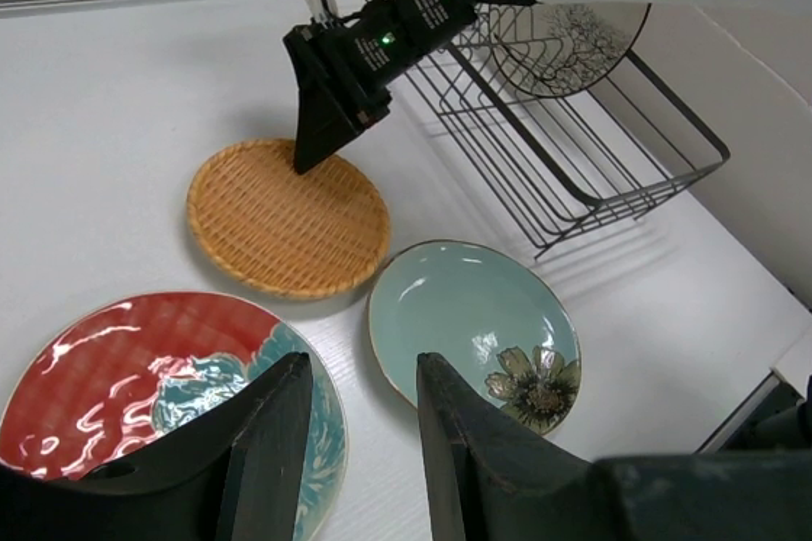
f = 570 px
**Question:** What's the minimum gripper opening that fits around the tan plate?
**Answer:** About 17.4 cm.

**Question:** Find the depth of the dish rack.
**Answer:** About 71.3 cm.

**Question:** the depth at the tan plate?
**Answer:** About 49.9 cm.

